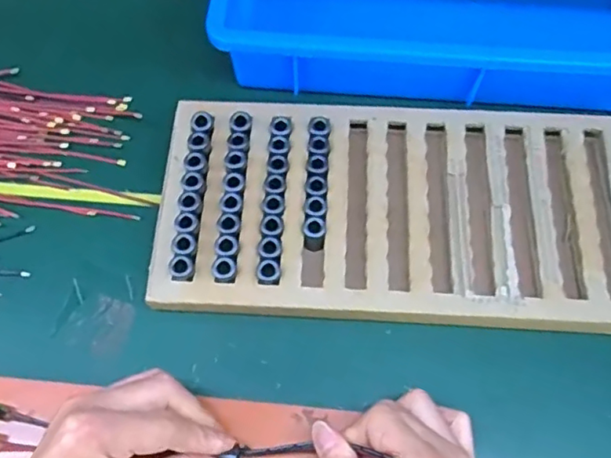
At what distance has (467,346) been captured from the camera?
424mm

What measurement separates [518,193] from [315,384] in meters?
0.210

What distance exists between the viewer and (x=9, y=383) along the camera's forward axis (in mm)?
411

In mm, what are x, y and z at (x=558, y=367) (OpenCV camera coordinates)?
(179, 98, 419)

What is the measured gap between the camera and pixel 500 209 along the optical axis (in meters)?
0.443

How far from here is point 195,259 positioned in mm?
431

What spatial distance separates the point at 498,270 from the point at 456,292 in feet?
0.121

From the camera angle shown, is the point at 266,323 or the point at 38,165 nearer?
the point at 266,323

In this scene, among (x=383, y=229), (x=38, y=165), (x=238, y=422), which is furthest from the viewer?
(x=38, y=165)

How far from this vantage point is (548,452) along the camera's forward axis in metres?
0.412

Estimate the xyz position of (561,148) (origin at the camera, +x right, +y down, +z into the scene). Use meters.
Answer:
(0.202, -0.063, 0.465)

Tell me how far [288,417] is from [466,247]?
0.578ft

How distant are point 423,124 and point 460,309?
155 mm

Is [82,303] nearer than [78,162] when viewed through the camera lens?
Yes

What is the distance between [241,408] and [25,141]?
0.287 meters

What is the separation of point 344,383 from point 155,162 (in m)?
0.233

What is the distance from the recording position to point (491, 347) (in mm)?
422

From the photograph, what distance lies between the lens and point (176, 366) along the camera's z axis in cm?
42.0

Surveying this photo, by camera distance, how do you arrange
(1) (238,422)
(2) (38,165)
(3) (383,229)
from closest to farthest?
(1) (238,422) < (3) (383,229) < (2) (38,165)

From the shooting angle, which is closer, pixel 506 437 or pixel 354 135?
pixel 506 437

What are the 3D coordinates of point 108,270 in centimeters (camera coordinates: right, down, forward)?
(-15.0, 3.1, 45.2)

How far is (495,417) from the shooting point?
42.1cm

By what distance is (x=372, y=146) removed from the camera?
468 millimetres
